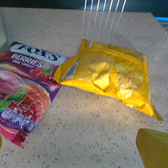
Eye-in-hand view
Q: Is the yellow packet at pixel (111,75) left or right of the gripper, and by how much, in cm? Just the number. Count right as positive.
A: 5.5
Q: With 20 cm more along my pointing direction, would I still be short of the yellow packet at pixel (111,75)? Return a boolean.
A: false
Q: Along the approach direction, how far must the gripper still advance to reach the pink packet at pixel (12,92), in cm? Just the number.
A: 7.6
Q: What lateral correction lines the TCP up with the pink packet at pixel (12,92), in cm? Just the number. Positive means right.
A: -6.7
